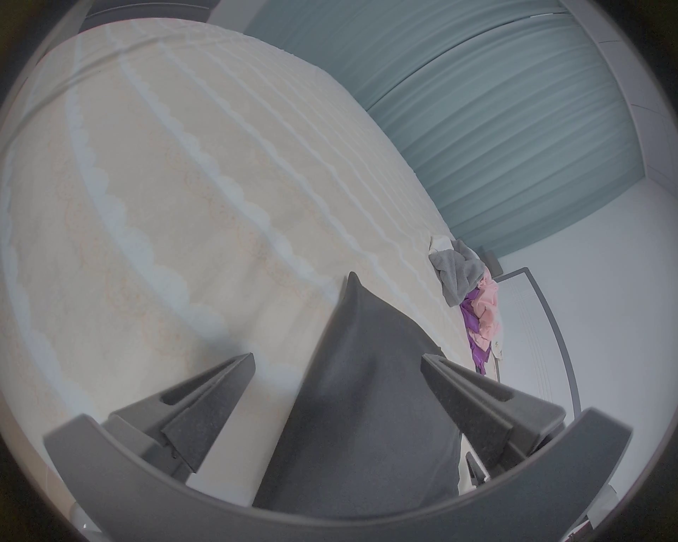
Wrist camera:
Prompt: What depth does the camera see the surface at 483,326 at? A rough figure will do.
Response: It's 0.47 meters away.

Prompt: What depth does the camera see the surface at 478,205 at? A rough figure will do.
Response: It's 1.23 meters away.

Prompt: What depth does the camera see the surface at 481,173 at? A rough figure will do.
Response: It's 1.07 meters away.

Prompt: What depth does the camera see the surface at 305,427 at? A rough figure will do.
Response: It's 0.08 meters away.

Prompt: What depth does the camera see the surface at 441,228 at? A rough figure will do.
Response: It's 0.79 meters away.

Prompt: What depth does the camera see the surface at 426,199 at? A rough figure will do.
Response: It's 0.83 meters away.

